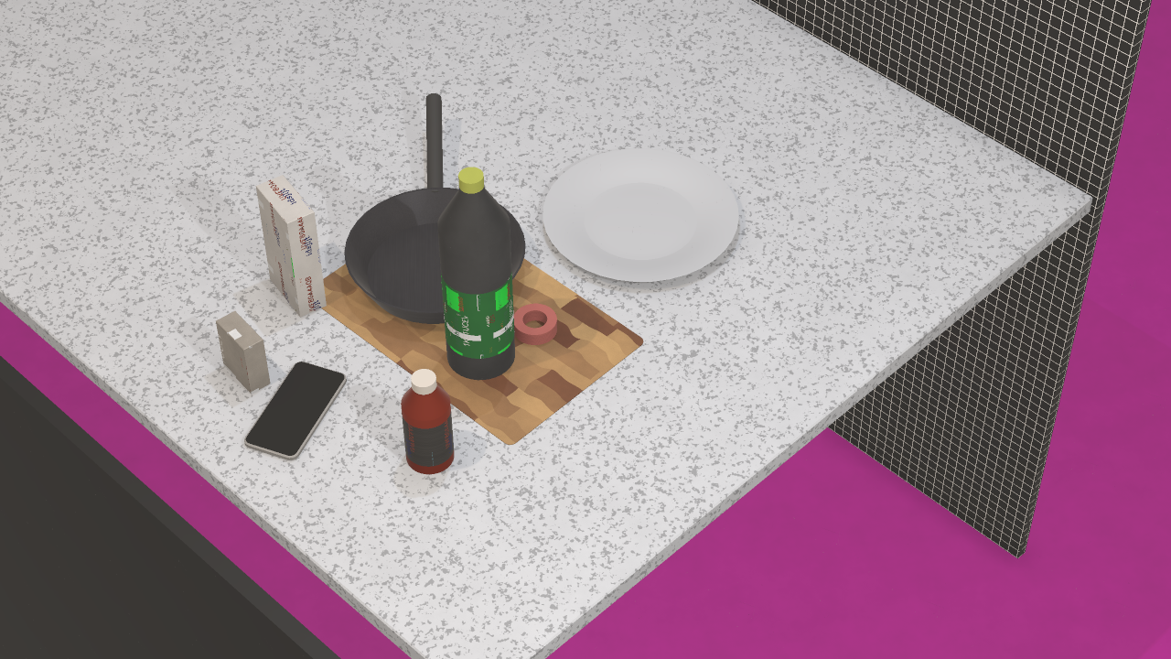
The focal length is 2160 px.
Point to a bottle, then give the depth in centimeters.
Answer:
[427, 425], 258.3 centimeters

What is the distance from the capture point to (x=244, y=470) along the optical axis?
8.706 ft

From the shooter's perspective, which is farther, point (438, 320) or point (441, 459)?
point (438, 320)

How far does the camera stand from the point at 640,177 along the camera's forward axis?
3.015m

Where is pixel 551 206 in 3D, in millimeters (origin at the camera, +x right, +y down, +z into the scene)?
(-47, -169, 2959)

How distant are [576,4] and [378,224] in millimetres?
584

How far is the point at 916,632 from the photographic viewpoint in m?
3.460

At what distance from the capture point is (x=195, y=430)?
270.0 cm

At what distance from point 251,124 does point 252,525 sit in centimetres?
81.1

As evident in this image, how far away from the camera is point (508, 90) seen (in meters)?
3.158

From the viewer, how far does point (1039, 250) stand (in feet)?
9.677

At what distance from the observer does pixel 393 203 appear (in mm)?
2931

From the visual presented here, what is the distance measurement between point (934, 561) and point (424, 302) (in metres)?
1.142

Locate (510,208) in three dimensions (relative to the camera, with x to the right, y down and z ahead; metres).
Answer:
(-0.103, -0.167, 2.981)

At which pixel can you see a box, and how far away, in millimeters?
(242, 351), 2688 millimeters

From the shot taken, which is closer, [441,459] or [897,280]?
[441,459]

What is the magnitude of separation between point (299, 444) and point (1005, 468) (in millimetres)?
1296

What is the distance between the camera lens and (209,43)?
10.617ft

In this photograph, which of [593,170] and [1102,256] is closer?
[593,170]
